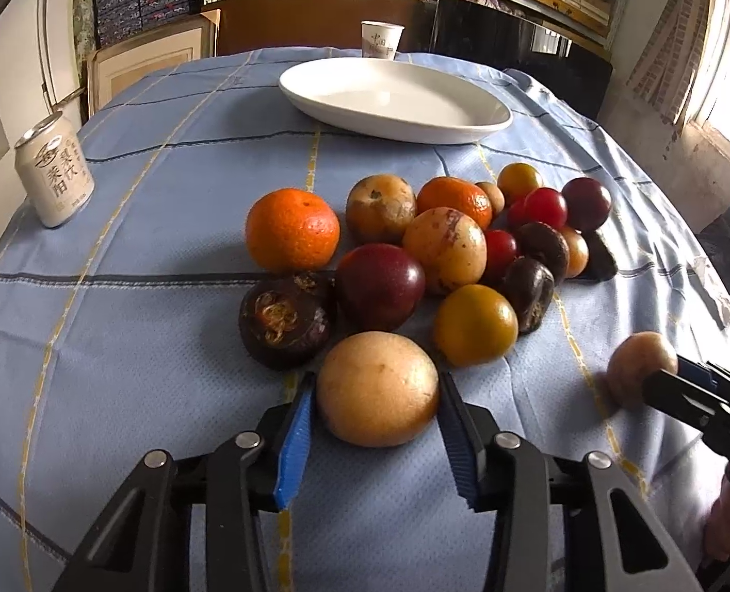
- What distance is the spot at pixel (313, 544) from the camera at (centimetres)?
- about 8.7cm
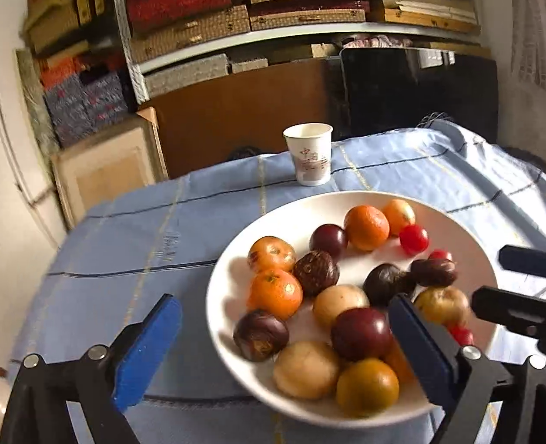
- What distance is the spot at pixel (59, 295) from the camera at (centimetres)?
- about 28.1cm
